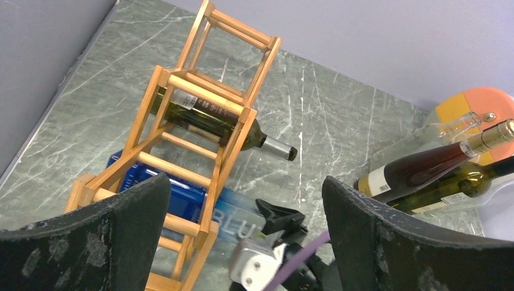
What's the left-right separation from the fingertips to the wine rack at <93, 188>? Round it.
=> 14 centimetres to the left
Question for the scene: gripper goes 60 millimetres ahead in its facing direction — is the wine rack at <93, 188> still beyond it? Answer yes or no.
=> no
